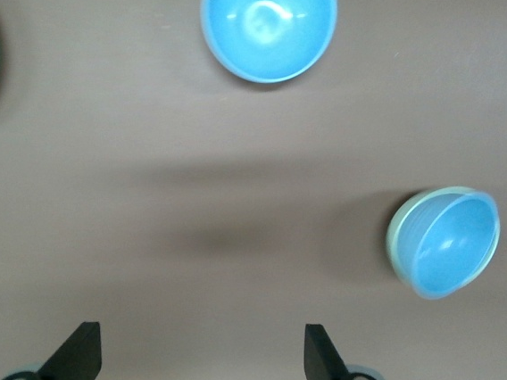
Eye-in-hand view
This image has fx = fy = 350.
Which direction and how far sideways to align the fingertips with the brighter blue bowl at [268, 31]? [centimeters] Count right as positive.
5.8
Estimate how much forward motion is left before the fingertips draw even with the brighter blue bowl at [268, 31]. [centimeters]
25.2
